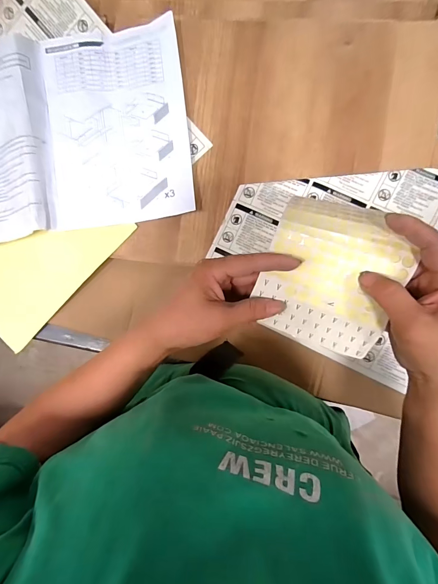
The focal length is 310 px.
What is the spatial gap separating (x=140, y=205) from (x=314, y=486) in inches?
15.98

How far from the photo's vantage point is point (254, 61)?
454 millimetres

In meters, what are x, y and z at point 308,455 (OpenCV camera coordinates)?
(0.063, 0.117, 0.224)

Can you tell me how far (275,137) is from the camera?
1.502ft

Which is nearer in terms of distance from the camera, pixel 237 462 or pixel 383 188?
pixel 237 462

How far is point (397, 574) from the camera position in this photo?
0.176m

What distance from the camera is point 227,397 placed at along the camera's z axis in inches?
11.35

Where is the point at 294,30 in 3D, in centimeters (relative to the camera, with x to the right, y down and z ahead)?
(10.1, -36.0, 44.7)

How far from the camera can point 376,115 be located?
1.476 ft

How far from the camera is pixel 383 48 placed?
1.463 ft

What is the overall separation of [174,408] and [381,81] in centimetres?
50.0

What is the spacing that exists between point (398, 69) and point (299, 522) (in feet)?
1.788

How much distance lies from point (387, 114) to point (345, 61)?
0.093 m

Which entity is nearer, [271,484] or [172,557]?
[172,557]

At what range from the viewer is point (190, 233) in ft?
1.519

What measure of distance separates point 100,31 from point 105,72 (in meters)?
0.062

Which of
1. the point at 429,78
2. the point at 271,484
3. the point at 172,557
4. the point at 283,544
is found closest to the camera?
the point at 172,557

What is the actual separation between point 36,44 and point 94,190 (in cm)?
22.5

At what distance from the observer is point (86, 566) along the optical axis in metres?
0.144

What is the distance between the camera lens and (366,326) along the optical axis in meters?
0.299

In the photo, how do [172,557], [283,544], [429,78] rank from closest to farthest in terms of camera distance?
[172,557] < [283,544] < [429,78]

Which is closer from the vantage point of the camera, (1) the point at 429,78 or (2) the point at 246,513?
(2) the point at 246,513

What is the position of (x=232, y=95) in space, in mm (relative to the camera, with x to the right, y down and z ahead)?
(18, -283, 459)
